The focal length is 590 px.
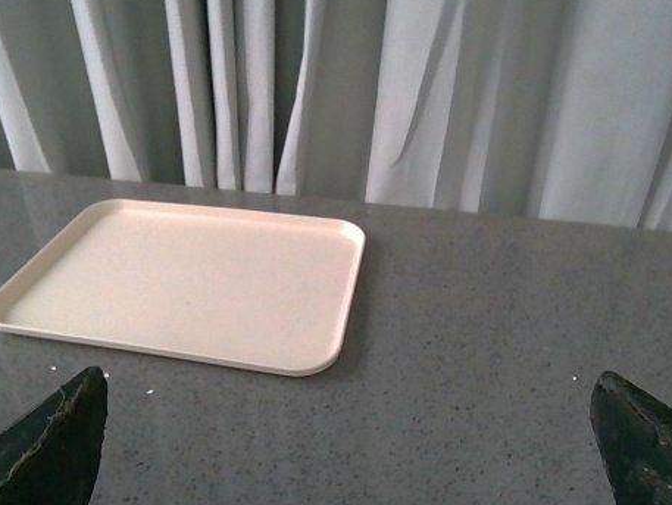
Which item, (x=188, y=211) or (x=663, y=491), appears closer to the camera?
(x=663, y=491)

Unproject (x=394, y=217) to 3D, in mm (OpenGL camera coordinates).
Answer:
(64, 39, -651)

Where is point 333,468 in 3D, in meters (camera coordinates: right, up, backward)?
(-0.002, -0.137, -0.371)

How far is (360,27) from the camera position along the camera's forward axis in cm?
58.8

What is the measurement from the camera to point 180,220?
62.8cm

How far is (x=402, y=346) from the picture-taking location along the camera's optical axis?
470 mm

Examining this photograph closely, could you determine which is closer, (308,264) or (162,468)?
(162,468)

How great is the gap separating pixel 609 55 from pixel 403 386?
354 millimetres

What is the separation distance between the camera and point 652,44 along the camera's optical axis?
20.54 inches

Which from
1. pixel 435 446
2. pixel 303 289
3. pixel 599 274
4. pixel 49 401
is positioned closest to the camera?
pixel 49 401

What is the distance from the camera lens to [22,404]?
404 mm

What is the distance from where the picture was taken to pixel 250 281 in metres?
0.536

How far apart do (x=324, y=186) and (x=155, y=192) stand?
0.666 ft

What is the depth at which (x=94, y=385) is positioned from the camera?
0.296ft

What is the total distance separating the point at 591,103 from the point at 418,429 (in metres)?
0.361

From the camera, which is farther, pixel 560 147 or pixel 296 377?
pixel 560 147

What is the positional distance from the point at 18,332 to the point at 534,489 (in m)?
0.400

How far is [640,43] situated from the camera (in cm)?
52.4

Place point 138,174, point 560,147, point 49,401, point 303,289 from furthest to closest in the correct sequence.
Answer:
point 138,174 → point 560,147 → point 303,289 → point 49,401

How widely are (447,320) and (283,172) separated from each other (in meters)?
0.279

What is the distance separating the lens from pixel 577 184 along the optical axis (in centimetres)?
62.1

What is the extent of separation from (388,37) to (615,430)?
521 mm

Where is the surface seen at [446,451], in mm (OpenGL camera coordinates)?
(72, -130, -386)
